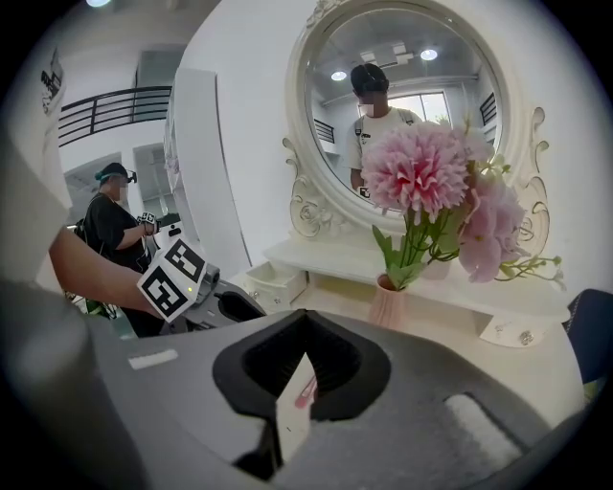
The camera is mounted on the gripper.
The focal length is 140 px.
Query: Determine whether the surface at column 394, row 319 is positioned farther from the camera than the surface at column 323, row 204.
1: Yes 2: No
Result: 2: No
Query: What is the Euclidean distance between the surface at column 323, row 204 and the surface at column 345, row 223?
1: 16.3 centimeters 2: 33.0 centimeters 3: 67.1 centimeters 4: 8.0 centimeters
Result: 4: 8.0 centimeters
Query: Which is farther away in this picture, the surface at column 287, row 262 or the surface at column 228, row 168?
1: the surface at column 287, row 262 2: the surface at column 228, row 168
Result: 2: the surface at column 228, row 168
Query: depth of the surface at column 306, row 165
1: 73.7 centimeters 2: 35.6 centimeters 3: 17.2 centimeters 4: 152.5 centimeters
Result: 2: 35.6 centimeters
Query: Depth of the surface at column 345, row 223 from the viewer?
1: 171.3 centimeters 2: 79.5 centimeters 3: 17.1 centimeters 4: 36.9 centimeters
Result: 4: 36.9 centimeters
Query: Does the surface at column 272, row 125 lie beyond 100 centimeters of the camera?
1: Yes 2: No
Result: 2: No
